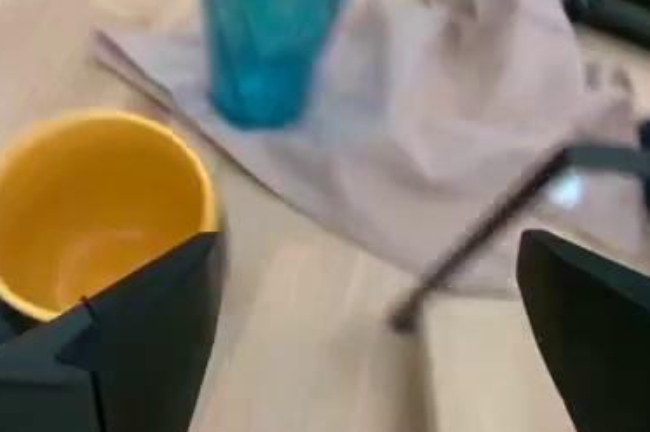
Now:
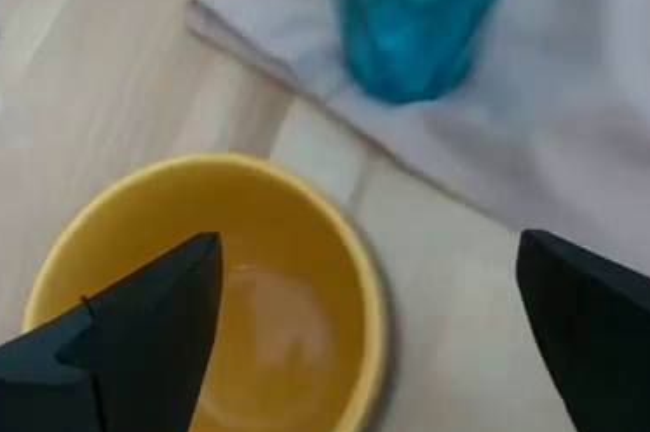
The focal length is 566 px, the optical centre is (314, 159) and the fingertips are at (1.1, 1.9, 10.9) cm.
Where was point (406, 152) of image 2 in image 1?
[250, 163]
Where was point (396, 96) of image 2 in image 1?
[247, 124]
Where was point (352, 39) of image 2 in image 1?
[220, 77]
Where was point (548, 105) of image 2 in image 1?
[350, 142]
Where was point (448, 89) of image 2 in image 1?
[283, 123]
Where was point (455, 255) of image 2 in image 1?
[275, 236]
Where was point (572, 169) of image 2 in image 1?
[363, 186]
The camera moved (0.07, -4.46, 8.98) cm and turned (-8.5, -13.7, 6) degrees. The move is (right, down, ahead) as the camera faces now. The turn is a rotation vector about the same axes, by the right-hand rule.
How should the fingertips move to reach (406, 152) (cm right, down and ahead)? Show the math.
Match in image 1: (250, 163)
Lens distortion: small
Without the rotation = (250, 163) rotated by (8.5, 13.7, -6) degrees = (382, 78)
Shift in y = 78 - 152 = -74 px
Pixels from centre = 78 - 159 = -81 px
Depth = (focal length * move down - pixels from centre * move ahead) / shift = (566 * (-4.46) - (-81) * 8.98) / (-74) = (-2524.36 - (-727.38)) / (-74) = -1796.98 / (-74) = 24.3 cm
Right of the camera = (x - centre x) * depth / focal length = (406 - 314) * 24.3 / 566 = 3.9 cm
Down from the camera = (y - centre y) * depth / focal length = (152 - 159) * 24.3 / 566 = -0.3 cm
Offset = (right, down, depth) - fingertips = (3.9, -0.3, 24.3) - (1.1, 1.9, 10.9) = (2.8, -2.2, 13.4) cm
Between the fingers? no
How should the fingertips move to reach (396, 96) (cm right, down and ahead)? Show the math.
Match in image 1: (247, 124)
Lens distortion: small
Without the rotation = (247, 124) rotated by (8.5, 13.7, -6) degrees = (375, 38)
Shift in y = 38 - 96 = -58 px
Pixels from centre = 38 - 159 = -121 px
Depth = (focal length * move down - pixels from centre * move ahead) / shift = (566 * (-4.46) - (-121) * 8.98) / (-58) = (-2524.36 - (-1086.58)) / (-58) = -1437.78 / (-58) = 24.8 cm
Right of the camera = (x - centre x) * depth / focal length = (396 - 314) * 24.8 / 566 = 3.6 cm
Down from the camera = (y - centre y) * depth / focal length = (96 - 159) * 24.8 / 566 = -2.8 cm
Offset = (right, down, depth) - fingertips = (3.6, -2.8, 24.8) - (1.1, 1.9, 10.9) = (2.5, -4.7, 13.9) cm
Between the fingers? no
